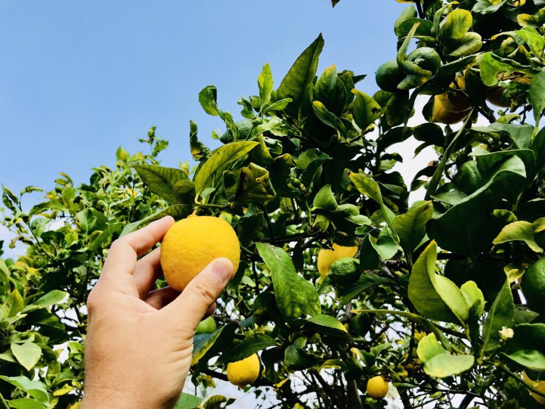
(1) What would the ripe lemon in hand located at 196,248 measure tip to tip? Report lengths in cm. Just the number.
Solution: 7.4
